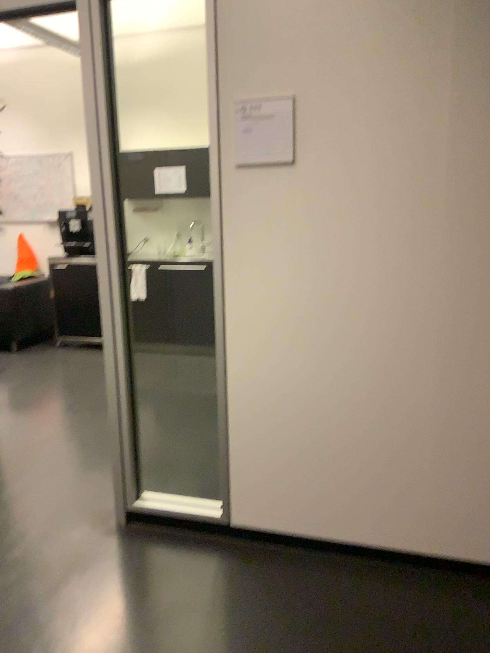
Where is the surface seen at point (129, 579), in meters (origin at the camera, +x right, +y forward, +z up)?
(-0.43, 2.06, -0.94)

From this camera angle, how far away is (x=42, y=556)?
2215mm

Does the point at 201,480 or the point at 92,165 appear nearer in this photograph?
the point at 92,165

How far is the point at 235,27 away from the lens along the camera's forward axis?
1.84 meters

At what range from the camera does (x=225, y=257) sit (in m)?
2.03

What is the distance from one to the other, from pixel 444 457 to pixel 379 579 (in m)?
0.51

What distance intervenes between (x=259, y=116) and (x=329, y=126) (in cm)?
24

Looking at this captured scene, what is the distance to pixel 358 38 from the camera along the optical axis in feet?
5.74

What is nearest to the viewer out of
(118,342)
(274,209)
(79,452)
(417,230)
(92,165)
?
(417,230)

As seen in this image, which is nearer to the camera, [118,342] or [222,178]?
[222,178]

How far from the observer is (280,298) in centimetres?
201

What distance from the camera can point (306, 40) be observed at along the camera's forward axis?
1793mm

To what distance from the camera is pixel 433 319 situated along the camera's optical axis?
187cm

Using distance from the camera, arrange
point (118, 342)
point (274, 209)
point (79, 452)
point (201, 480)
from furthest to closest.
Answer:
point (79, 452), point (201, 480), point (118, 342), point (274, 209)

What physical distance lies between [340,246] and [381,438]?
28.0 inches

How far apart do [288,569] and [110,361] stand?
106 cm

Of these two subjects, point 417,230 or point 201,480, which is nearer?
point 417,230

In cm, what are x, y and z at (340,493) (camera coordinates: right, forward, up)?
(36, 211, -63)

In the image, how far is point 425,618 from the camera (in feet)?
6.09

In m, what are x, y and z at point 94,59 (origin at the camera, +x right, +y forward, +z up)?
(-0.55, 2.01, 0.97)

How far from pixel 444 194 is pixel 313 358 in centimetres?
71

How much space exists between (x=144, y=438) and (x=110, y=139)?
1.81m

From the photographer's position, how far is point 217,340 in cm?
213
